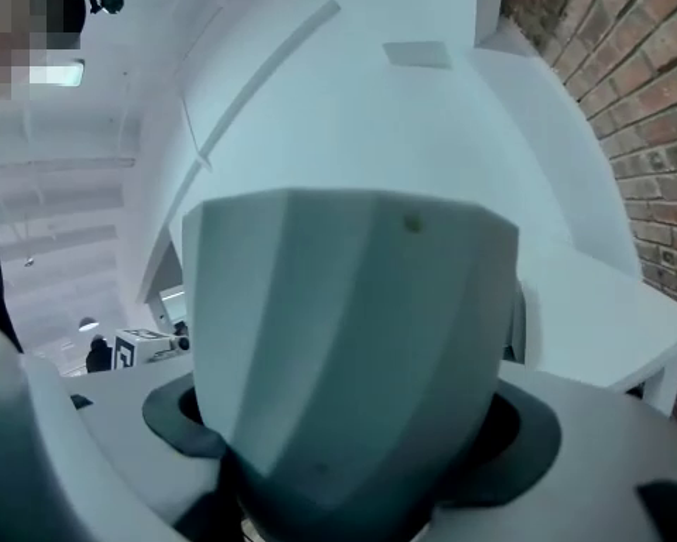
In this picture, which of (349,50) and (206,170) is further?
(206,170)

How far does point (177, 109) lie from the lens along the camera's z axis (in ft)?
4.085

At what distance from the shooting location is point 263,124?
944 millimetres

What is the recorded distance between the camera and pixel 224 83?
0.938m

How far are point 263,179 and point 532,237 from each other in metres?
1.229

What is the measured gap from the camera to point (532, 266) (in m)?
0.514

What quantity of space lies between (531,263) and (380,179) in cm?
60.1

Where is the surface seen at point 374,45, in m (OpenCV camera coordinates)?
(0.145, -0.908, 0.579)

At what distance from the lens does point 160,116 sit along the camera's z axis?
140.8 cm

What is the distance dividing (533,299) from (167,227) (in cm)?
271.8

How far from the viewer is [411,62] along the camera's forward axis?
539 millimetres

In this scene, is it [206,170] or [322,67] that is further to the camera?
[206,170]

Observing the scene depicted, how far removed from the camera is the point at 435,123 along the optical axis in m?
0.604

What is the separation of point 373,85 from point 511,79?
20.17 inches

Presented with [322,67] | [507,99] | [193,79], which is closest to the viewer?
[507,99]

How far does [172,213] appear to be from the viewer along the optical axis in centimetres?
167.0

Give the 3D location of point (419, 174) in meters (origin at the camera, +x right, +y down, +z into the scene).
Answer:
(0.295, -0.344, 0.689)

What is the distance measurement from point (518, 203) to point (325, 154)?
777 millimetres

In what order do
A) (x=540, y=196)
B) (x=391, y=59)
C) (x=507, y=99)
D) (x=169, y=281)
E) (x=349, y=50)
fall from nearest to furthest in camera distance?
(x=507, y=99) < (x=540, y=196) < (x=391, y=59) < (x=349, y=50) < (x=169, y=281)

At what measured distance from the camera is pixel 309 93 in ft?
2.553

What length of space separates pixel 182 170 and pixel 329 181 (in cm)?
134.5

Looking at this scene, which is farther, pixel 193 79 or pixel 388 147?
pixel 193 79

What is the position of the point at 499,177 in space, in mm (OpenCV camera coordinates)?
(544, -298, 563)
